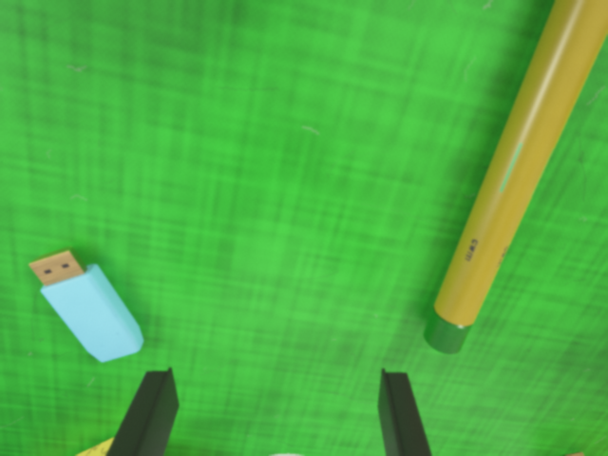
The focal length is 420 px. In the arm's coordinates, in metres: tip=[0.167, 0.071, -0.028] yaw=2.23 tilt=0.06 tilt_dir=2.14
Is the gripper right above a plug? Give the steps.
Plug: pixel (87, 304)
Going straight down, the gripper lands at: (277, 322)
Error right in the image ≈ -0.060 m
Error up in the image ≈ 0.017 m
Image right, in the arm's axes = (cos(yaw), sin(yaw)) = (cos(2.23), sin(2.23)) = (-0.612, 0.790)
Image up, in the arm's axes = (-sin(yaw), cos(yaw)) = (-0.790, -0.612)
Move = error right × image right + error up × image up = -0.060 × (-0.612, 0.790) + 0.017 × (-0.790, -0.612) = (0.023, -0.058) m
Target = tip + move = (0.167, 0.071) + (0.023, -0.058) = (0.190, 0.013) m
Length of the move = √(0.023² + (-0.058)²) = 0.062 m
Lined up (within 0.02 m)? 0.062 ≥ 0.02, so no
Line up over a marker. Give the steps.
Marker: pixel (518, 164)
Going straight down, the gripper lands at: (277, 322)
Error right in the image ≈ 0.068 m
Error up in the image ≈ 0.064 m
Image right, in the arm's axes = (cos(yaw), sin(yaw)) = (cos(2.23), sin(2.23)) = (-0.612, 0.790)
Image up, in the arm's axes = (-sin(yaw), cos(yaw)) = (-0.790, -0.612)
Move = error right × image right + error up × image up = 0.068 × (-0.612, 0.790) + 0.064 × (-0.790, -0.612) = (-0.092, 0.015) m
Target = tip + move = (0.167, 0.071) + (-0.092, 0.015) = (0.075, 0.086) m
Length of the move = √((-0.092)² + 0.015²) = 0.093 m
Lined up before moving (within 0.02 m)? 0.093 ≥ 0.02, so no
